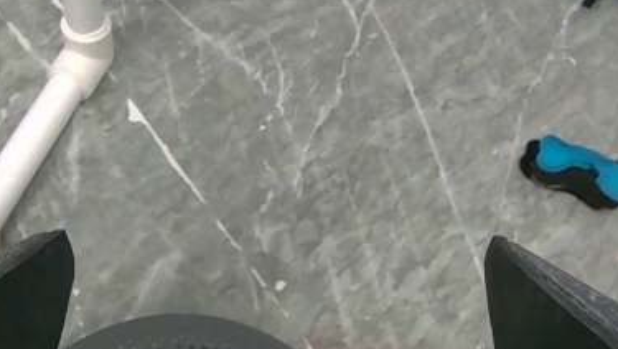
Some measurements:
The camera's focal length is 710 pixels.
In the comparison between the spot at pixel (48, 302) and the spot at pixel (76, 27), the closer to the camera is the spot at pixel (48, 302).
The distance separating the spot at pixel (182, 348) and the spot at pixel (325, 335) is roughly 116mm.
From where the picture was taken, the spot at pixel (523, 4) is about 634mm away.
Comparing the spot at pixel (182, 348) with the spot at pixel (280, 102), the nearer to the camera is the spot at pixel (182, 348).
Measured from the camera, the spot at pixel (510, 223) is 520mm away.
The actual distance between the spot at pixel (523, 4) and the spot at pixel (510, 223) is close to 224mm.
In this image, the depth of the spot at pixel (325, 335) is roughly 457mm.
